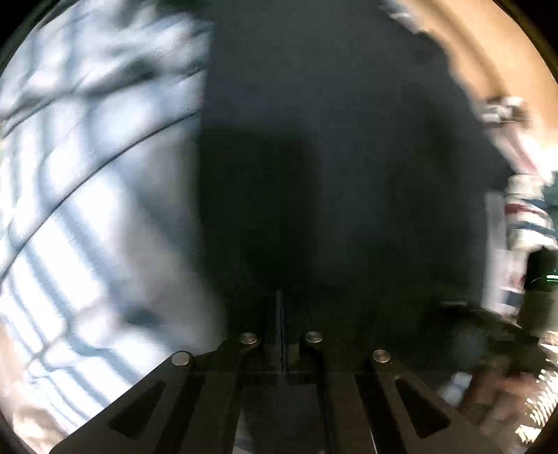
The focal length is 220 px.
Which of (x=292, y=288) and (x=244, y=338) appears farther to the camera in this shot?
(x=292, y=288)

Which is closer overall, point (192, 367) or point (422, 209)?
point (192, 367)

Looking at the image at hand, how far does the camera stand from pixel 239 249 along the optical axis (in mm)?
130

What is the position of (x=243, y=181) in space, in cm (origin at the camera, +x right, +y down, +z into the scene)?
(-2.0, -3.4, 13.0)

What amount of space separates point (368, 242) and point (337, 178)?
1.94 inches

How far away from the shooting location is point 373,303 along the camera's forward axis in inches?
5.56

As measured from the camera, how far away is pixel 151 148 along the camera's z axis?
0.367 feet

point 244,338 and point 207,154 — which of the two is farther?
point 207,154

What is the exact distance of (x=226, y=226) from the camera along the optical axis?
0.129m

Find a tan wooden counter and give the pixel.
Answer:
(495, 59)

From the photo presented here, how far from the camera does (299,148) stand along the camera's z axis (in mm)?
134

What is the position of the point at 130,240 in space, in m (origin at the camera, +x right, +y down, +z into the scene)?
(-0.088, 0.003, 0.107)

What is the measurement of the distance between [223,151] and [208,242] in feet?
0.194

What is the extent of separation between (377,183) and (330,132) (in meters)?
0.050

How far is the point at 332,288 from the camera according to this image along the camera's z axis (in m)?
0.138

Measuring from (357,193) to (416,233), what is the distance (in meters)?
0.063

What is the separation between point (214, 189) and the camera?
0.420ft

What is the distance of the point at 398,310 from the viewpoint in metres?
0.143
